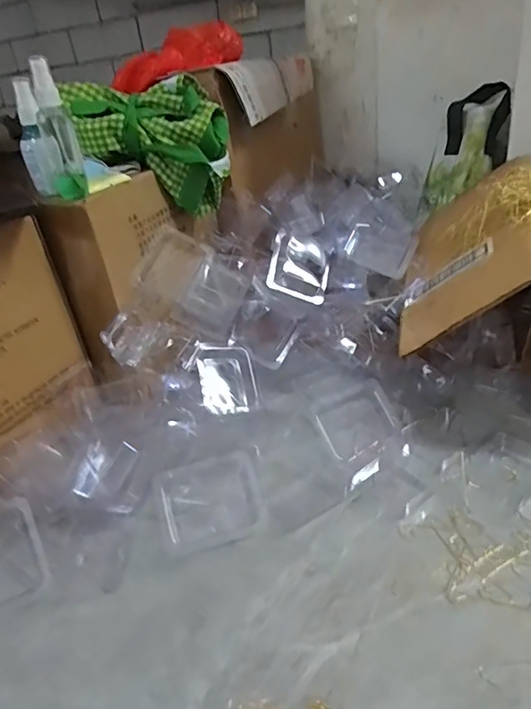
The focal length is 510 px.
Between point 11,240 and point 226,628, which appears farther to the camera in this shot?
point 11,240

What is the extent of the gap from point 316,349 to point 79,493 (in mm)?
341

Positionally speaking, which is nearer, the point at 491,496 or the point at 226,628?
the point at 226,628

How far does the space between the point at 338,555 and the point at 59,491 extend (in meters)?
0.285

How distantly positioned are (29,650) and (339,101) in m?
0.990

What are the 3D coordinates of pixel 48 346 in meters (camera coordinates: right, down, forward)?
(-0.257, -0.009, 0.606)

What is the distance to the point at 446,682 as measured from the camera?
0.349 metres

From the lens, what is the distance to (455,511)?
47.0 centimetres

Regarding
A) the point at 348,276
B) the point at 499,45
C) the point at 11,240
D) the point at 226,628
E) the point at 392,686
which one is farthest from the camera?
the point at 499,45

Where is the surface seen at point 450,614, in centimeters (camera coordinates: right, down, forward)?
(14.1, 19.8, 39.0)

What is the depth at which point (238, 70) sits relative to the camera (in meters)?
0.736

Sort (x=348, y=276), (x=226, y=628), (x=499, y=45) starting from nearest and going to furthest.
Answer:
(x=226, y=628), (x=348, y=276), (x=499, y=45)

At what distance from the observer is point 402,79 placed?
0.914 metres

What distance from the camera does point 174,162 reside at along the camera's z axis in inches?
26.21

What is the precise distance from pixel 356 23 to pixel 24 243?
72.4cm

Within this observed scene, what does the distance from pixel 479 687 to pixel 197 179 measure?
2.029 ft

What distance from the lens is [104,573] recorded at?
46.4 cm

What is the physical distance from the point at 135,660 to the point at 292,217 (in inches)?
21.38

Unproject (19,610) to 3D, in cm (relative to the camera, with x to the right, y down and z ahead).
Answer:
(-21.2, 21.9, 43.9)

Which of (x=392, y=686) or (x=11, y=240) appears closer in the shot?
(x=392, y=686)

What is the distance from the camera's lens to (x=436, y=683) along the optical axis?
34.9 centimetres

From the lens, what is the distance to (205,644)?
1.299 ft

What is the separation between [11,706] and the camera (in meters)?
0.373
